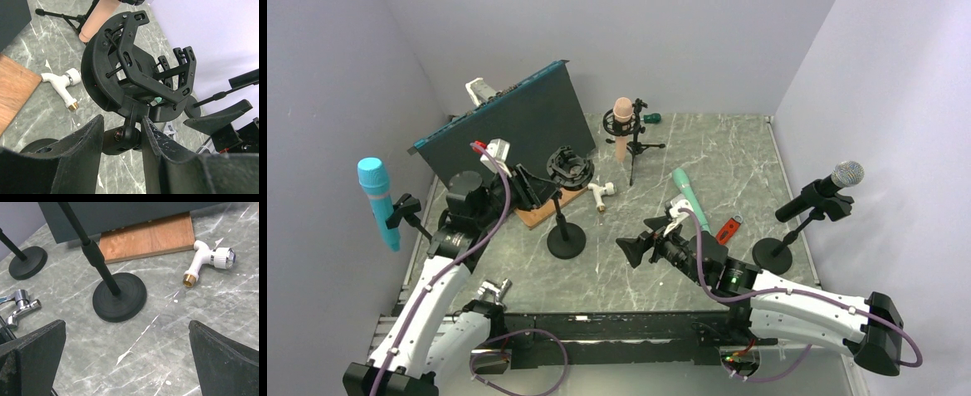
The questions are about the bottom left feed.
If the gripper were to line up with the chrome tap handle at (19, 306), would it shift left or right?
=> left
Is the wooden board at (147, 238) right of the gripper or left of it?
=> right
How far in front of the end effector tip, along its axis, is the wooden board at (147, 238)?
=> 33 cm
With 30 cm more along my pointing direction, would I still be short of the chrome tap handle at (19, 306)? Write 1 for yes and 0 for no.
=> 0
